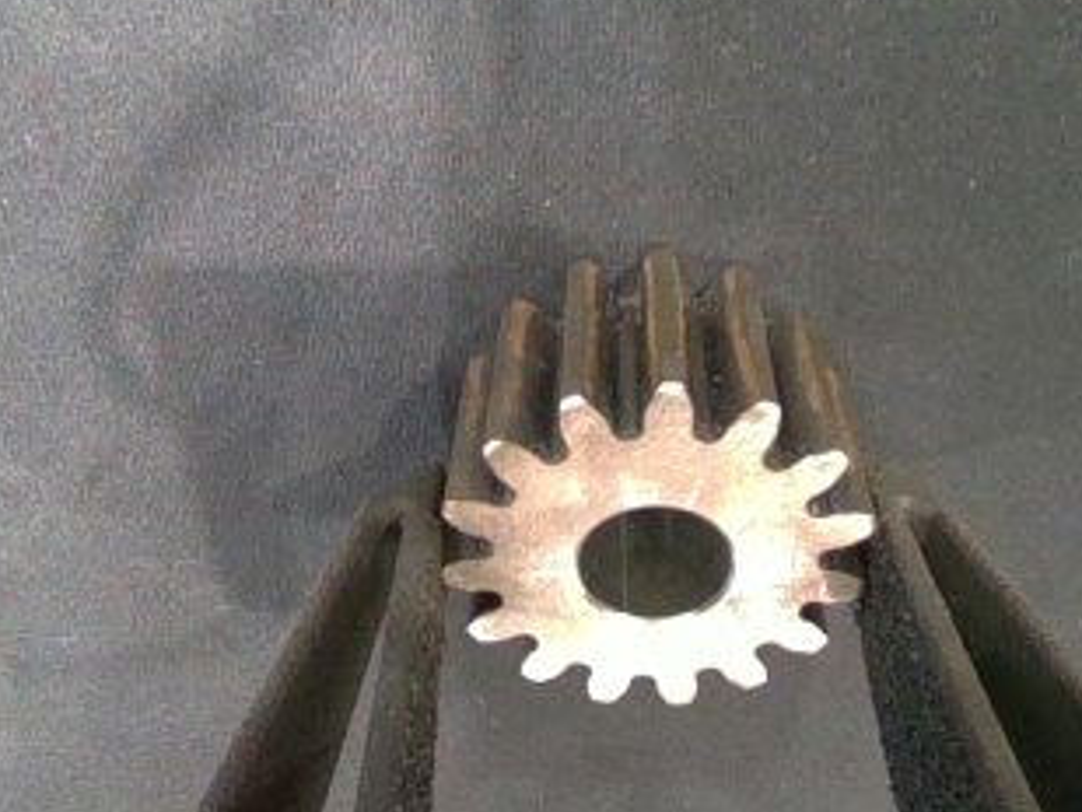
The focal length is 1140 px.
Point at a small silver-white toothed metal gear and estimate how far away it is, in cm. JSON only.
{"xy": [656, 498], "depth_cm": 10.8}
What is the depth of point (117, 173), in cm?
11.6
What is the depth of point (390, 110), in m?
0.111
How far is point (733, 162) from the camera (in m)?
0.113
